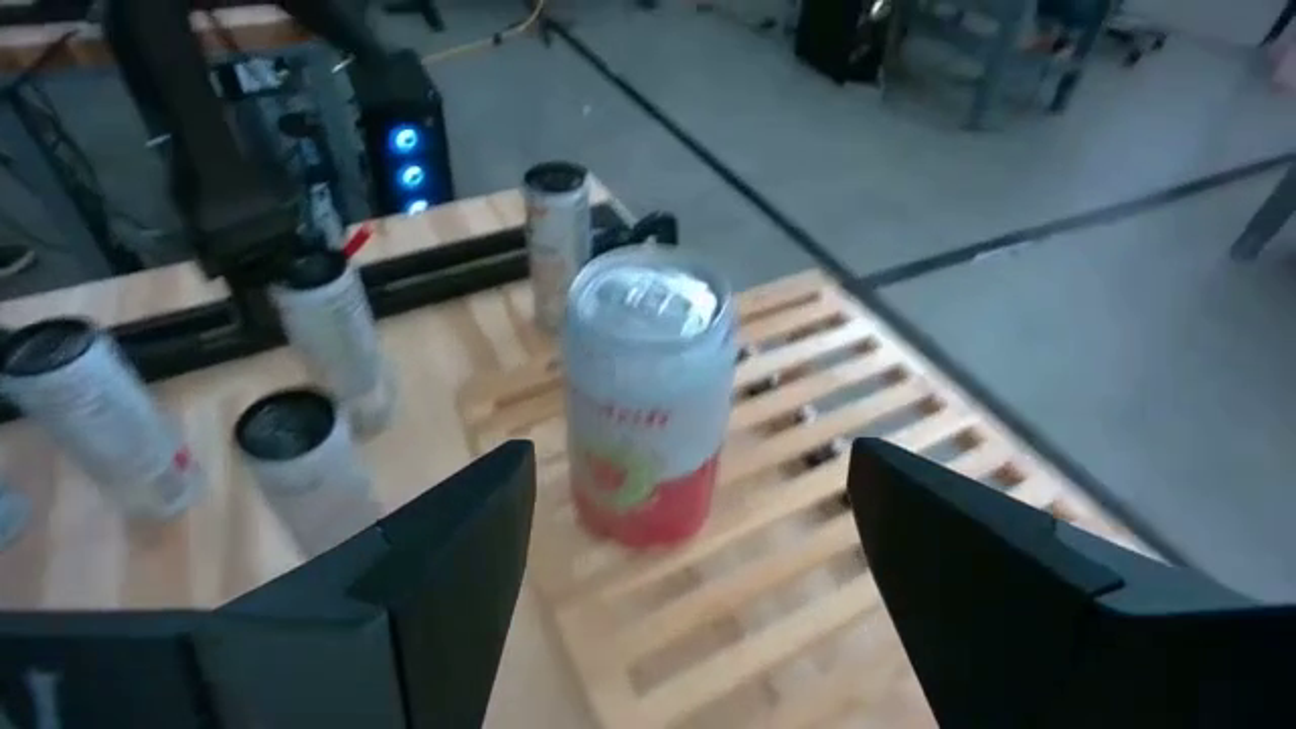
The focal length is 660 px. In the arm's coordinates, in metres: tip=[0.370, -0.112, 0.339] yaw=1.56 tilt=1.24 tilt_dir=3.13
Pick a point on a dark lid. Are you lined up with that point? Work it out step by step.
Dark lid: at (286, 422)
Going straight down, the gripper lands: below the image
Error right in the image ≈ -0.205 m
Error up in the image ≈ 0.181 m
Image right, in the arm's axes = (cos(yaw), sin(yaw)) = (cos(1.56), sin(1.56)) = (0.011, 1.000)
Image up, in the arm's axes = (-sin(yaw), cos(yaw)) = (-1.000, 0.011)
Move = error right × image right + error up × image up = -0.205 × (0.011, 1.000) + 0.181 × (-1.000, 0.011) = (-0.183, -0.203) m
New position = tip + move = (0.370, -0.112) + (-0.183, -0.203) = (0.187, -0.315) m
Distance to move = √((-0.183)² + (-0.203)²) = 0.273 m
Lined up (within 0.02 m)? 0.273 ≥ 0.02, so no
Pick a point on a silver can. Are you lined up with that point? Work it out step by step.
Silver can: at (316, 292)
Going straight down, the gripper lands: below the image
Error right in the image ≈ -0.231 m
Error up in the image ≈ 0.300 m
Image right, in the arm's axes = (cos(yaw), sin(yaw)) = (cos(1.56), sin(1.56)) = (0.011, 1.000)
Image up, in the arm's axes = (-sin(yaw), cos(yaw)) = (-1.000, 0.011)
Move = error right × image right + error up × image up = -0.231 × (0.011, 1.000) + 0.300 × (-1.000, 0.011) = (-0.303, -0.228) m
New position = tip + move = (0.370, -0.112) + (-0.303, -0.228) = (0.067, -0.340) m
Distance to move = √((-0.303)² + (-0.228)²) = 0.379 m
Lined up (within 0.02 m)? 0.379 ≥ 0.02, so no
